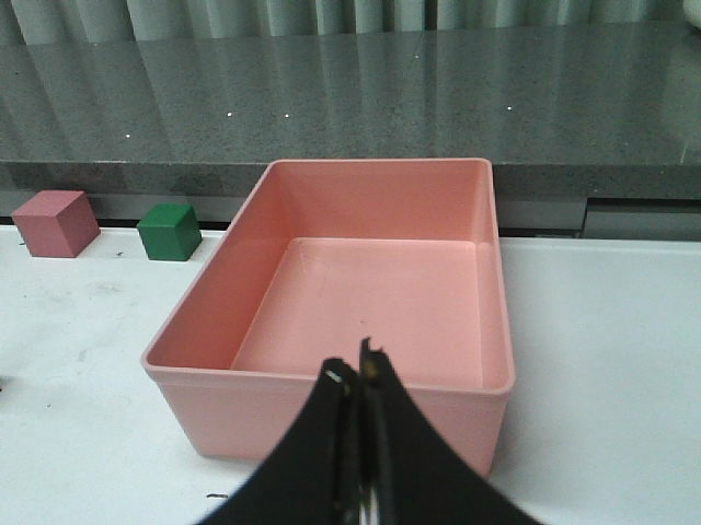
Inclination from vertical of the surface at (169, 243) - 1 degree
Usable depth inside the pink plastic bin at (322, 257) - 9.9 centimetres
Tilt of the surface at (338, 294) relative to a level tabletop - 1 degree
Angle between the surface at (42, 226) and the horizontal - 90 degrees
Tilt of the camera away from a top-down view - 55 degrees
